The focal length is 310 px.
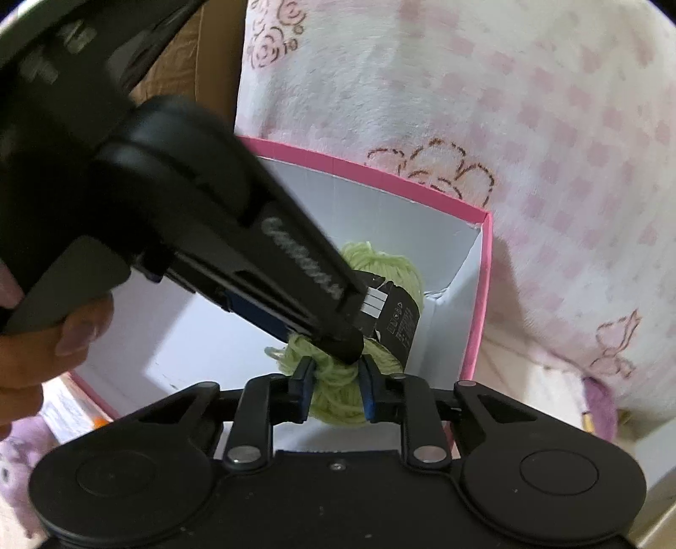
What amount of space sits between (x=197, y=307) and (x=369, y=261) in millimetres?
153

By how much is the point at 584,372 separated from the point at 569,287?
102 millimetres

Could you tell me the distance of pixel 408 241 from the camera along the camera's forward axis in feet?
0.737

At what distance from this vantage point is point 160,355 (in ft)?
0.738

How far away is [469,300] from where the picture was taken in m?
0.167

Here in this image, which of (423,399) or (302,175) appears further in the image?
(302,175)

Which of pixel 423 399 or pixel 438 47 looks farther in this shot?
pixel 438 47

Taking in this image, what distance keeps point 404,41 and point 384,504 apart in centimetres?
21.7

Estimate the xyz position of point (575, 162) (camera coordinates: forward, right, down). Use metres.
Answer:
(0.143, 0.151, -0.082)

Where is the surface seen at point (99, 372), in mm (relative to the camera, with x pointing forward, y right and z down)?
(204, -200, 67)

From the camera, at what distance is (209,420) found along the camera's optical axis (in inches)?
2.89

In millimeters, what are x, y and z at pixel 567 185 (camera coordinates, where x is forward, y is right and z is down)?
(155, 150, -70)

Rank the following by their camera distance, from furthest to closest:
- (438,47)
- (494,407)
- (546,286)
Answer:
(546,286), (438,47), (494,407)

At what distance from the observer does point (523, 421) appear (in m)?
0.066

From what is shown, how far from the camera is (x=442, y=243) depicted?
0.213 meters

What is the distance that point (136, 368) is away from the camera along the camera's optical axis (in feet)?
0.707

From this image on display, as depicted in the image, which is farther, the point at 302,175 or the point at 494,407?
the point at 302,175

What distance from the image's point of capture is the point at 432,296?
0.262m

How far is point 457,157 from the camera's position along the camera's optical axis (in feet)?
0.601

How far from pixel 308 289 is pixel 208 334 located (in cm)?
18.9

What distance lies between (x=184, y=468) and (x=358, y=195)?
200mm

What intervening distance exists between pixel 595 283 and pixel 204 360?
306mm

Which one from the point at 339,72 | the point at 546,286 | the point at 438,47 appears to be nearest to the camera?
the point at 438,47
